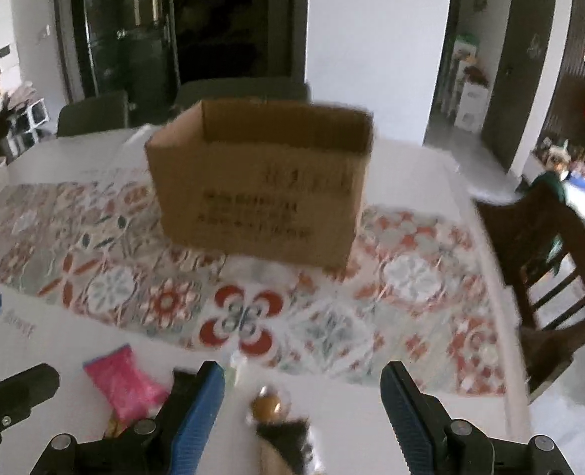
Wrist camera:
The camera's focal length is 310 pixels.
Q: Which is closer: the surface at 219,208, the surface at 269,430?
A: The surface at 269,430, I think.
Q: how far away is the surface at 564,212 from the camera in this shot
A: Maybe 415 mm.
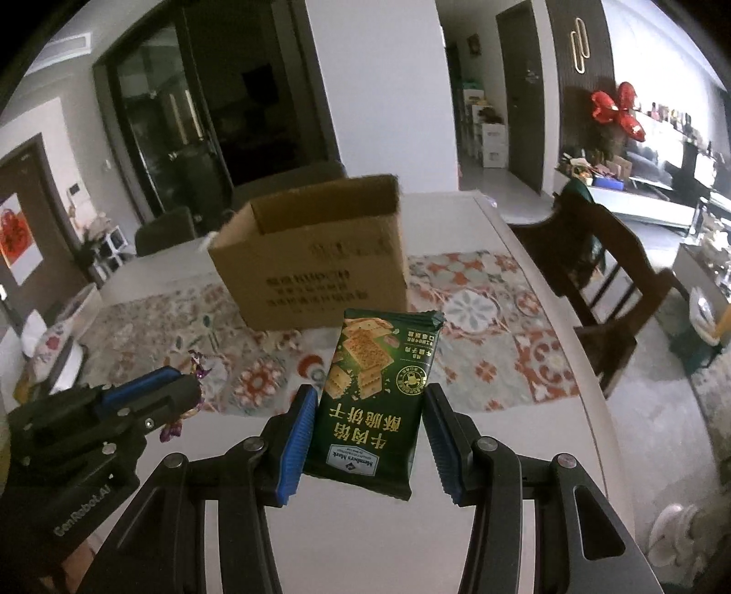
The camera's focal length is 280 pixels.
Q: Which is closer: the surface at 339,135, the surface at 560,240?
A: The surface at 560,240, I think.
Q: how far away is the surface at 161,304 from the camera in this shot
A: Maybe 526 mm.
